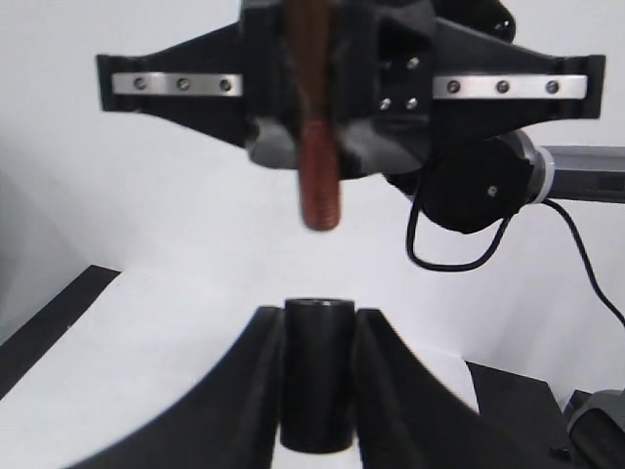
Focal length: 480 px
Input: Need depth of the black sleeve at (x=314, y=387) from the camera.
A) 0.202 m
B) 0.103 m
C) 0.144 m
Output: B
Input: what is distance of point (x=495, y=74) to the camera
A) 0.030 m
B) 0.145 m
C) 0.086 m
D) 0.051 m
Output: B
Input: In this photo, does point (x=392, y=392) lie less than 0.1 m from the point the shot was taken from?
A) No
B) Yes
Output: B
